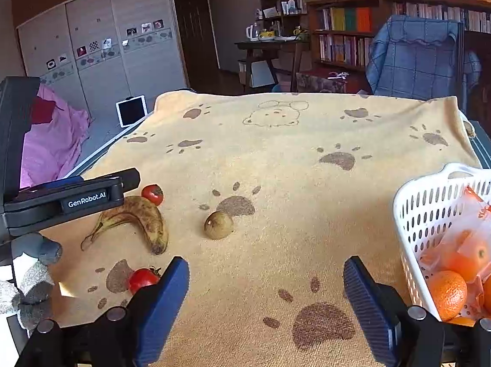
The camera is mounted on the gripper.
The real-world width of the kiwi seen at (218,225) is close to 2.9 cm.
The z-distance from the camera to the kiwi seen at (218,225) is 24.6 cm.
